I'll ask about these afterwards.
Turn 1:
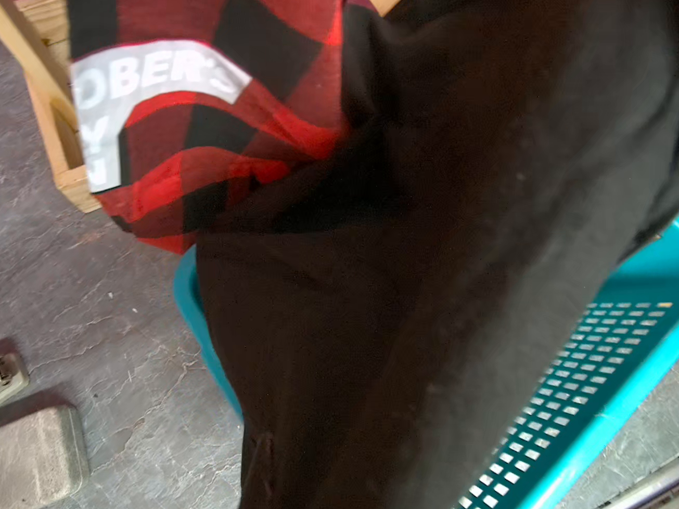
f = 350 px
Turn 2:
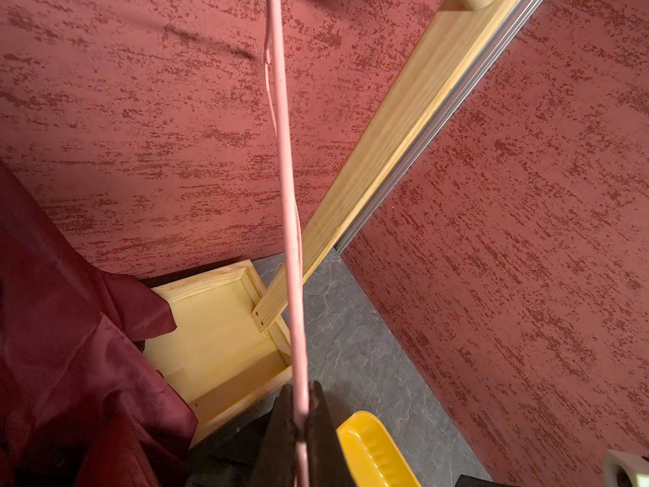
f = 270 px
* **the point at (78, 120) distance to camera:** 241 millimetres
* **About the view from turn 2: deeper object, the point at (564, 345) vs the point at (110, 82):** the point at (564, 345)
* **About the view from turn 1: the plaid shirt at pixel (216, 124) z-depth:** 186 millimetres
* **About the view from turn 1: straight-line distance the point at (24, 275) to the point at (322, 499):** 383 millimetres
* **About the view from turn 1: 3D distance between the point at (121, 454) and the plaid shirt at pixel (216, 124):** 279 millimetres
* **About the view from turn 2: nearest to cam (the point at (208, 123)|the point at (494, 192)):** the point at (208, 123)
